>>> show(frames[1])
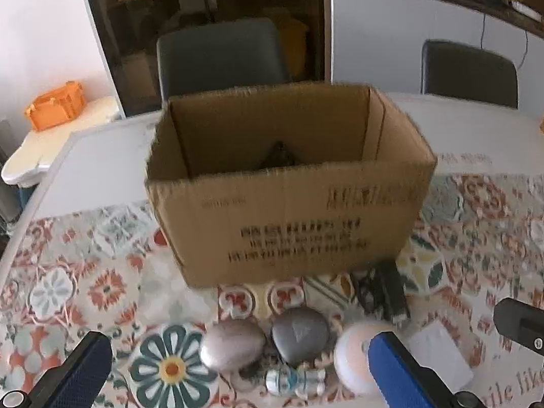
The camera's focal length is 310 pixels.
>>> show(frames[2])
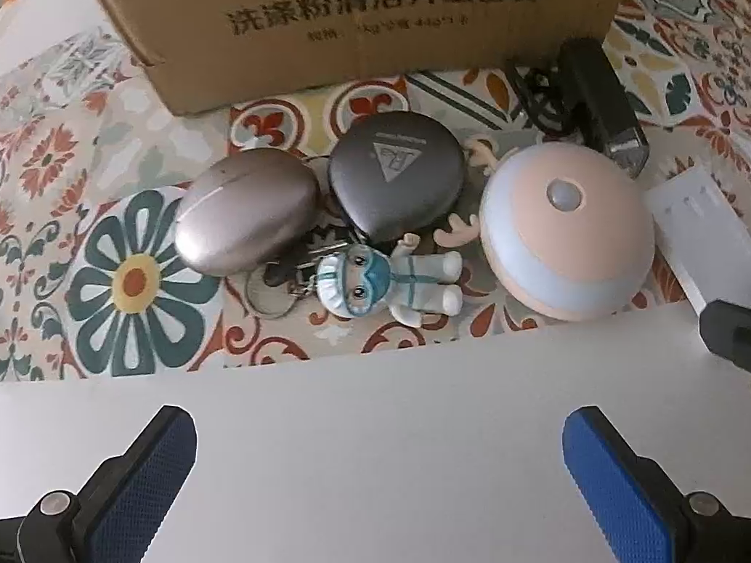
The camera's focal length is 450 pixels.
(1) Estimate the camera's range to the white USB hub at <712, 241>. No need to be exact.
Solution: approximately 15 cm
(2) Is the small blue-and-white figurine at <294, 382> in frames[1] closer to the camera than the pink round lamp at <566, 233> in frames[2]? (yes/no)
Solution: no
